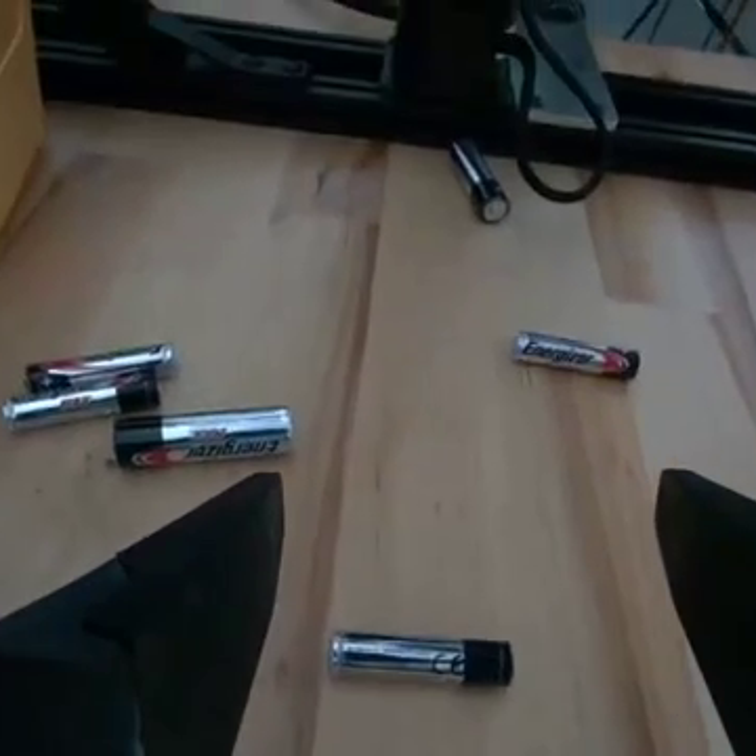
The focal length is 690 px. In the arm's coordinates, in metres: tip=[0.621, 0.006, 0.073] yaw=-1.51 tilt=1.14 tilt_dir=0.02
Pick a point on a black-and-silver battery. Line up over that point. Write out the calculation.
Black-and-silver battery: pixel (448, 660)
Going straight down, the gripper lands at: (406, 676)
Offset right in the image ≈ 0.010 m
Offset up in the image ≈ 0.004 m
Image right, in the arm's axes = (cos(yaw), sin(yaw)) = (cos(-1.51), sin(-1.51)) = (0.061, -0.998)
Image up, in the arm's axes = (-sin(yaw), cos(yaw)) = (0.998, 0.061)
Move = offset right × image right + offset up × image up = 0.010 × (0.061, -0.998) + 0.004 × (0.998, 0.061) = (0.005, -0.010) m
Target = tip + move = (0.621, 0.006) + (0.005, -0.010) = (0.626, -0.004) m
Length of the move = √(0.005² + (-0.010)²) = 0.011 m
Lined up already (within 0.02 m)? 0.011 < 0.02, so yes
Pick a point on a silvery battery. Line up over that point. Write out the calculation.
Silvery battery: pixel (87, 370)
Going straight down, the gripper lands at: (406, 676)
Offset right in the image ≈ -0.097 m
Offset up in the image ≈ 0.085 m
Image right, in the arm's axes = (cos(yaw), sin(yaw)) = (cos(-1.51), sin(-1.51)) = (0.061, -0.998)
Image up, in the arm's axes = (-sin(yaw), cos(yaw)) = (0.998, 0.061)
Move = offset right × image right + offset up × image up = -0.097 × (0.061, -0.998) + 0.085 × (0.998, 0.061) = (0.079, 0.102) m
Target = tip + move = (0.621, 0.006) + (0.079, 0.102) = (0.700, 0.108) m
Length of the move = √(0.079² + 0.102²) = 0.129 m
Lined up already (within 0.02 m)? 0.129 ≥ 0.02, so no
